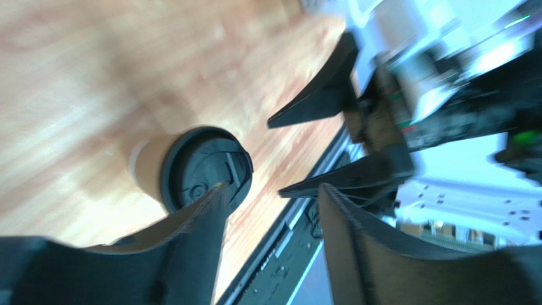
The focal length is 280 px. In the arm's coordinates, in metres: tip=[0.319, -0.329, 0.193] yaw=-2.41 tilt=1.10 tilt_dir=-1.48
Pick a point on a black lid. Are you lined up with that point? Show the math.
Black lid: at (207, 160)
Spot straight below the gripper: (180, 171)
Error right in the picture ≈ 0.021 m
Error up in the picture ≈ 0.007 m
Picture right, in the arm's axes = (cos(yaw), sin(yaw)) = (cos(-2.41), sin(-2.41)) = (-0.744, -0.668)
Picture up, in the arm's axes = (-sin(yaw), cos(yaw)) = (0.668, -0.744)
Move = error right × picture right + error up × picture up = 0.021 × (-0.744, -0.668) + 0.007 × (0.668, -0.744) = (-0.011, -0.019) m
Goal = tip + move = (0.319, -0.329) + (-0.011, -0.019) = (0.308, -0.348) m
Length of the move = √((-0.011)² + (-0.019)²) = 0.022 m
Lined up (within 0.02 m)? 0.022 ≥ 0.02, so no
